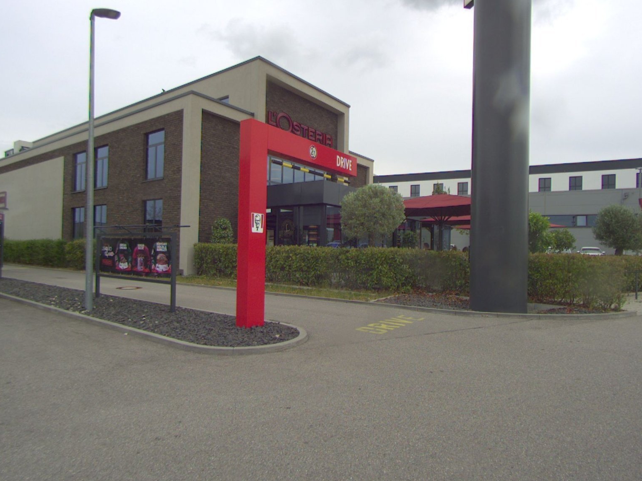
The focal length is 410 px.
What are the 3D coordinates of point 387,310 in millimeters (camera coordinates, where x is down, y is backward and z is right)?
(1382, -8594, 1347)

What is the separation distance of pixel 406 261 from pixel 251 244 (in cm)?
684

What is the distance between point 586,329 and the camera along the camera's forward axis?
23.5 feet

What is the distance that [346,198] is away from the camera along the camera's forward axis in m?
12.7

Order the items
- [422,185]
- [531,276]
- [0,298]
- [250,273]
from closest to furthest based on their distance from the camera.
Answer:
[250,273] < [0,298] < [531,276] < [422,185]

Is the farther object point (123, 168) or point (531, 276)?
point (123, 168)

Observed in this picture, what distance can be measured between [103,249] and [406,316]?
721cm

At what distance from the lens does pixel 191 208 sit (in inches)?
635

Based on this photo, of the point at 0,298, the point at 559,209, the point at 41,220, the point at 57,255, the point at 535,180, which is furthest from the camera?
the point at 535,180

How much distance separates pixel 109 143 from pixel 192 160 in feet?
20.6

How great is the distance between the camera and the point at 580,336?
21.6 ft

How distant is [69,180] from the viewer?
2205 centimetres

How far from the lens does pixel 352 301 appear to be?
381 inches

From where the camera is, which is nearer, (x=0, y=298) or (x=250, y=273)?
(x=250, y=273)

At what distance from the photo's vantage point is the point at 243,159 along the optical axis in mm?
6473

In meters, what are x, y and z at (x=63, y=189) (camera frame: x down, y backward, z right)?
(-2.75, -22.34, -14.48)

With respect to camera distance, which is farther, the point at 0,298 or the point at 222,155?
the point at 222,155

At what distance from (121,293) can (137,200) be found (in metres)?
8.76

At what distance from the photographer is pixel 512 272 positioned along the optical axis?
9.41m

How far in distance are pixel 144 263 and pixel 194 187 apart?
26.9 ft

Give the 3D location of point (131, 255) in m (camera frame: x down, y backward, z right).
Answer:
(0.33, -8.98, -4.25)

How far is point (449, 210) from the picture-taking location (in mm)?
17681

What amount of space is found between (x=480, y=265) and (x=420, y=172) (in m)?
70.0
